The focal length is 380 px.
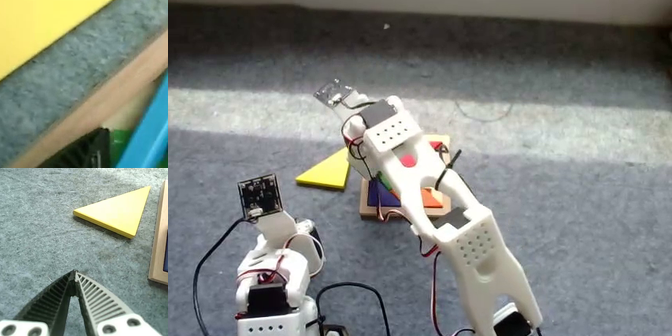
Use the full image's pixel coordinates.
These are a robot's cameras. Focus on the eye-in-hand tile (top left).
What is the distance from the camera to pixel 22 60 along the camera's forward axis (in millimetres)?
121

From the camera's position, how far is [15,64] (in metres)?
0.121

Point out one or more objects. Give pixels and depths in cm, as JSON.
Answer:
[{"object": "square wooden tray", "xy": [136, 62], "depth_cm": 11.9}]

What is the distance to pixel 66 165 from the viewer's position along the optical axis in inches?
4.11

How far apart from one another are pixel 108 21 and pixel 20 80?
3.6 centimetres

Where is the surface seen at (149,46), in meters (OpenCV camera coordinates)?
(0.020, -0.012, 0.117)

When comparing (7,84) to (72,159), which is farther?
(7,84)

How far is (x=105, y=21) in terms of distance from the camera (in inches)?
4.89

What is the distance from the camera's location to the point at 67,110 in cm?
13.3

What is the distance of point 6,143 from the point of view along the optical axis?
141 millimetres

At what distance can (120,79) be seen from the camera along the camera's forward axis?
0.121 metres

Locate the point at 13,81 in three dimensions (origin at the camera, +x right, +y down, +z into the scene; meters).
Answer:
(-0.023, -0.001, 0.134)

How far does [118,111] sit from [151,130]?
0.76 inches

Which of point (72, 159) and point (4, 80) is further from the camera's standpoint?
point (4, 80)

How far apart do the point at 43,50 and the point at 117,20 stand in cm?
2.7

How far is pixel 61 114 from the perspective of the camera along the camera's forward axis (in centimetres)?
13.6

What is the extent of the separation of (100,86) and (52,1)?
31mm
